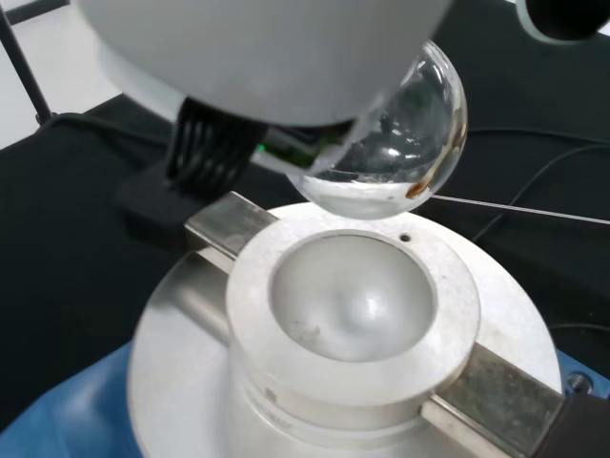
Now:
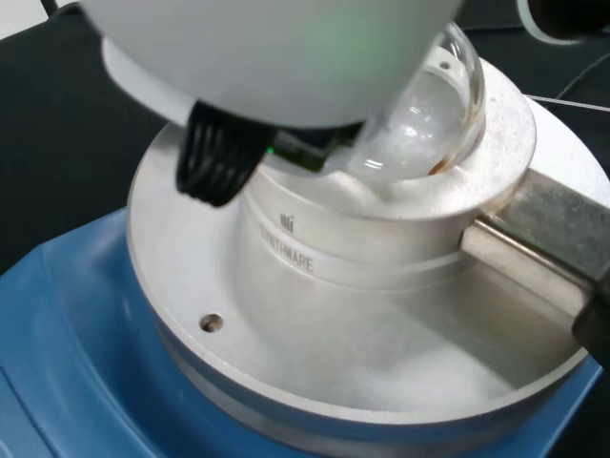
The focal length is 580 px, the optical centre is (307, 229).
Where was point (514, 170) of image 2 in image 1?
[462, 350]
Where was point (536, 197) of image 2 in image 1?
[480, 373]
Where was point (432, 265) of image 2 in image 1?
[395, 430]
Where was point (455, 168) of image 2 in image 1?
[413, 349]
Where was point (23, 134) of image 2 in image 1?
[16, 245]
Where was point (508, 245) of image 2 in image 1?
[458, 419]
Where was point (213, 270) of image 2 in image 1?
[205, 432]
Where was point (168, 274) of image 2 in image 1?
[166, 437]
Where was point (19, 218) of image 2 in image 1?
[14, 335]
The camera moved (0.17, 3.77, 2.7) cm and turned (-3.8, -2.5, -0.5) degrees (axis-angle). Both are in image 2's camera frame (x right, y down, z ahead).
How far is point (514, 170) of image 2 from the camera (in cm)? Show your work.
Match in image 1: (462, 350)
Lens distortion: small
Without the rotation = (462, 350) rotated by (3.8, 2.5, 0.5) degrees = (487, 313)
Parallax in y = 313 − 170 = 143 px
Pixels from centre = 313 − 229 = 84 px
Depth = (focal length × move down − pixels from centre × move ahead) / parallax = (580 × 3.77 − 84 × 2.7) / 143 = (2186.6 − 226.8) / 143 = 1959.8 / 143 = 13.7 cm
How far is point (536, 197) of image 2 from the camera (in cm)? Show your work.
Match in image 1: (480, 373)
Lens distortion: small
Without the rotation = (480, 373) rotated by (3.8, 2.5, 0.5) degrees = (504, 336)
Parallax in y = 336 − 197 = 139 px
Pixels from centre = 336 − 229 = 107 px
Depth = (focal length × move down − pixels from centre × move ahead) / parallax = (580 × 3.77 − 107 × 2.7) / 139 = (2186.6 − 288.9) / 139 = 1897.7 / 139 = 13.7 cm
